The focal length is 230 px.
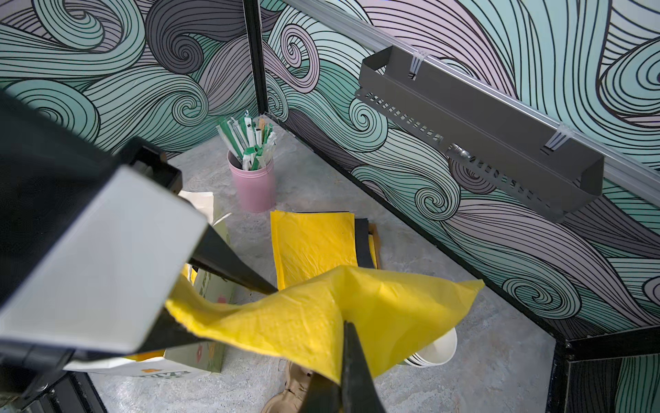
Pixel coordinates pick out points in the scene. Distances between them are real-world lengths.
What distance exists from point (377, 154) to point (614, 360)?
27.74 inches

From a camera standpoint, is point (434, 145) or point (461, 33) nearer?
point (434, 145)

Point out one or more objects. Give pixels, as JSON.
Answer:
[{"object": "thin yellow sheet", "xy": [322, 314]}]

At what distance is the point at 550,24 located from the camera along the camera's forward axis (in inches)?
13.66

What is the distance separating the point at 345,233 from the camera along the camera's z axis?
0.591m

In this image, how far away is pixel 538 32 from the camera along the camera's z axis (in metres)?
0.360

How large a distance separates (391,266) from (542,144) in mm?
397

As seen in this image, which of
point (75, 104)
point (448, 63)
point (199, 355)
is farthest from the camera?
point (75, 104)

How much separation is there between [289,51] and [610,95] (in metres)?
0.723

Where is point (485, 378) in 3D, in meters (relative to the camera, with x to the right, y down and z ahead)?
(0.320, 0.360, 0.509)

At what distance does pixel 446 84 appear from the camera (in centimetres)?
44.5

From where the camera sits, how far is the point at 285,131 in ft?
2.855

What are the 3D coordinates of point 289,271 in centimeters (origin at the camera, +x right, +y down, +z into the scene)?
(-10.3, 13.5, 48.8)

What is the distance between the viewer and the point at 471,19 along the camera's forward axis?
0.403 metres

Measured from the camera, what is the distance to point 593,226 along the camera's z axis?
448mm

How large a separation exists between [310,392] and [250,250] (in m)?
0.573

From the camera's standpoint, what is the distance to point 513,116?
0.403 m

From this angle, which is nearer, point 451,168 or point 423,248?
point 451,168
